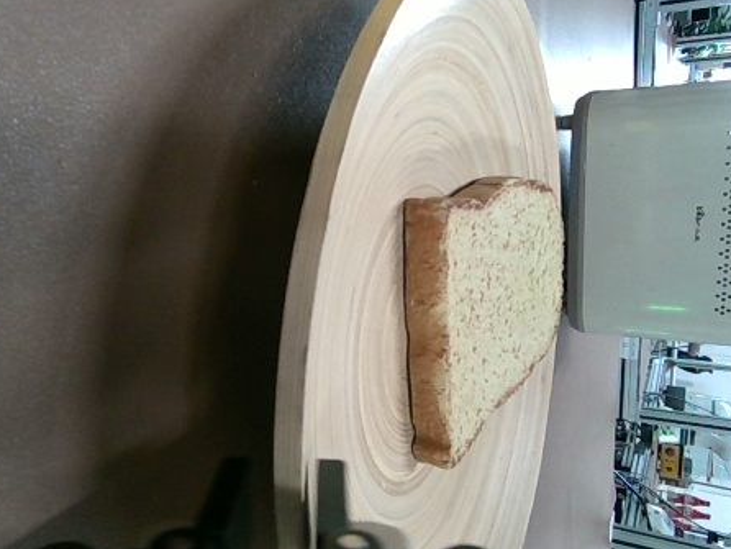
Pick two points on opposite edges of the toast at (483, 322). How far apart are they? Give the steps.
Real span: about 11.6 cm
Opposite edges: (483, 179), (483, 426)
Apparent span = 426 - 179 = 247 px
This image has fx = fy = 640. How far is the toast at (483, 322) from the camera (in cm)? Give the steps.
Distance from the camera = focal length * real span / apparent span = 640 * 11.6 / 247 = 30.1 cm
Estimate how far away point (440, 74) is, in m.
0.246
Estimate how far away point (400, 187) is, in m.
0.245
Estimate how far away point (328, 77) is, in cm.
22.4
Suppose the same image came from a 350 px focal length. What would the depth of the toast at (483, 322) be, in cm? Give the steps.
Distance from the camera = focal length * real span / apparent span = 350 * 11.6 / 247 = 16.4 cm
